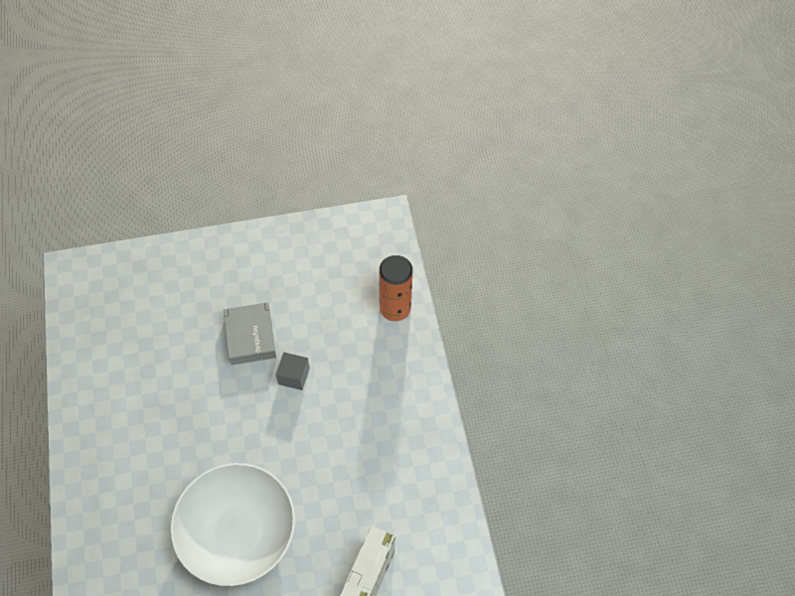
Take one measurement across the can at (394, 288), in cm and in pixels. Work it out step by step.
True size ~ 5.0 cm
Opposite edges: (380, 288), (411, 288)
Size in the image = 411 - 380 = 31 px
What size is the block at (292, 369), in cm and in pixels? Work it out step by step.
True size ~ 5.0 cm
Opposite edges: (287, 386), (297, 356)
Size in the image = sqrt((297 - 287)**2 + (386 - 356)**2) = 32 px
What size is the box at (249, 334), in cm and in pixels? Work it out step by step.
True size ~ 9.3 cm
Opposite edges: (245, 306), (253, 360)
Size in the image = sqrt((253 - 245)**2 + (360 - 306)**2) = 55 px
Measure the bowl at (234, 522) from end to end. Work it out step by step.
True size ~ 17.6 cm
Opposite edges: (188, 569), (278, 479)
Size in the image = sqrt((278 - 188)**2 + (569 - 479)**2) = 127 px
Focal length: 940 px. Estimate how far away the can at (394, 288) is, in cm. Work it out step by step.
Distance = focal length * true size / size in the image = 940 * 5.0 / 31 = 151.6 cm
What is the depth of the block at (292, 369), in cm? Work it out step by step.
Distance = focal length * true size / size in the image = 940 * 5.0 / 32 = 146.9 cm
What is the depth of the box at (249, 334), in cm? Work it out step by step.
Distance = focal length * true size / size in the image = 940 * 9.3 / 55 = 158.9 cm
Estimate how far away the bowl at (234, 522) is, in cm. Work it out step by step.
Distance = focal length * true size / size in the image = 940 * 17.6 / 127 = 130.3 cm
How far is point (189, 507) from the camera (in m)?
1.377
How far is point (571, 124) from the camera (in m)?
2.621
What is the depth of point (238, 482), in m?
1.404
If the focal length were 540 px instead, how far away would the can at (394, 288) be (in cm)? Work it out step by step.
Distance = focal length * true size / size in the image = 540 * 5.0 / 31 = 87.1 cm
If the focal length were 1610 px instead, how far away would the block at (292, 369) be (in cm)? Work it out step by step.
Distance = focal length * true size / size in the image = 1610 * 5.0 / 32 = 251.6 cm
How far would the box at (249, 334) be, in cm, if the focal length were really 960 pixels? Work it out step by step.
Distance = focal length * true size / size in the image = 960 * 9.3 / 55 = 162.3 cm
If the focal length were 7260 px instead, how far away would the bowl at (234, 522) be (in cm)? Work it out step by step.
Distance = focal length * true size / size in the image = 7260 * 17.6 / 127 = 1006.1 cm
